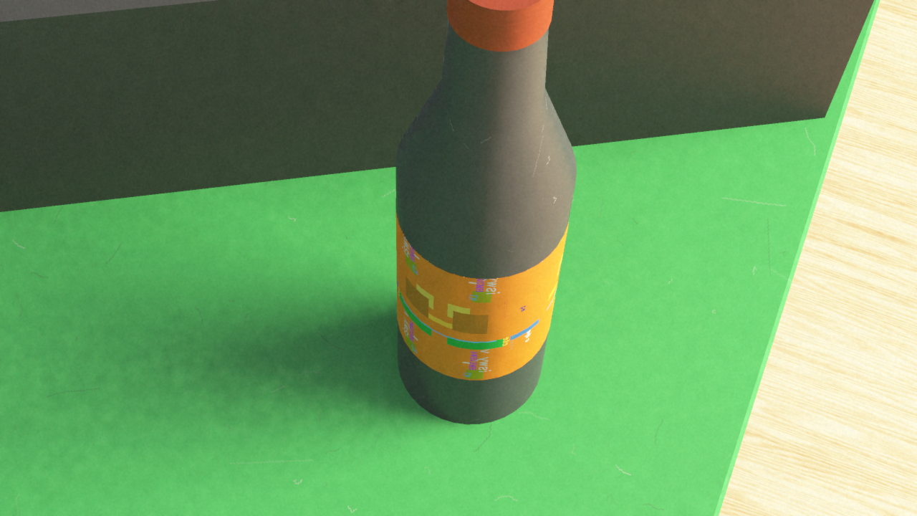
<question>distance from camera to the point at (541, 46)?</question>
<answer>About 39.8 cm.</answer>
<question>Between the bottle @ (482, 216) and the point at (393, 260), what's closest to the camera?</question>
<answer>The bottle @ (482, 216).</answer>
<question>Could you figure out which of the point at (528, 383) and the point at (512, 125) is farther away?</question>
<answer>The point at (528, 383).</answer>
